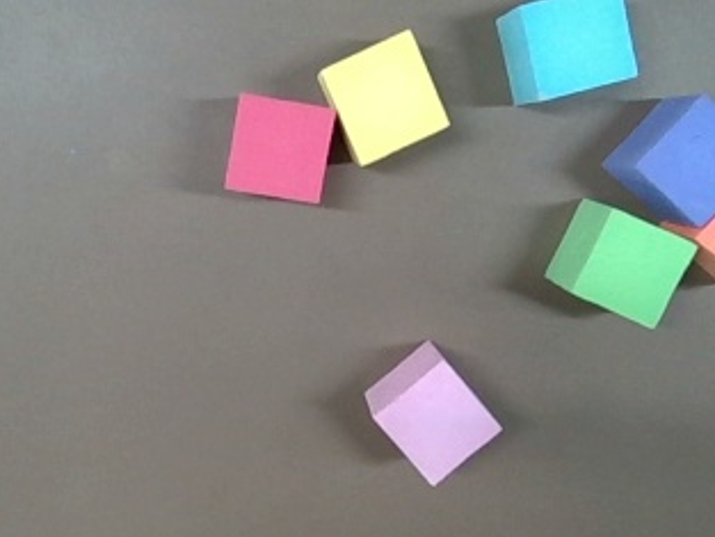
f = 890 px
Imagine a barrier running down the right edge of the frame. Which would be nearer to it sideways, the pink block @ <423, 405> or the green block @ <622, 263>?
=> the green block
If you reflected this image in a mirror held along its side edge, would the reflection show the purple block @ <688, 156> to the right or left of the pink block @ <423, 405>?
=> left
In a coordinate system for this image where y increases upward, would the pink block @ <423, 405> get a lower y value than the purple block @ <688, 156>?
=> yes
